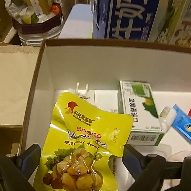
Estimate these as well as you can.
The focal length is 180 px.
(1) What's the depth of the green-and-white carton at x=140, y=110 in this frame in cm?
Solution: 24.8
(2) I'd like the distance from the camera to the white plug at x=86, y=94. Report lengths in cm.
Solution: 31.5
(3) How far is the glossy yellow snack pouch at x=84, y=141 from where the picture was taken in cm?
Solution: 15.1
(4) the white box at x=133, y=61 further than 10cm from cam
Answer yes or no.
Solution: yes
(5) Work out how far the white box at x=133, y=61 is from the glossy yellow snack pouch at x=84, y=141. Report lengths in cm.
Solution: 16.3
(6) whats closer to the camera the surface at x=28, y=33 or the surface at x=69, y=20
Solution: surface at x=69, y=20
(7) What's the depth to the surface at x=39, y=54 in cm?
Solution: 21.8
